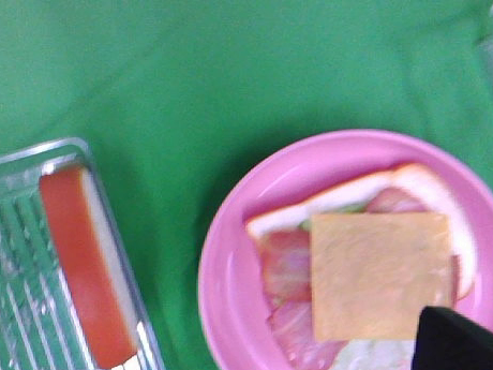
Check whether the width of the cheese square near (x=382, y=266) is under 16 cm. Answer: Yes.
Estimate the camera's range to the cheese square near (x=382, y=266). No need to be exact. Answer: The camera is 33 cm from the cheese square near (x=382, y=266).
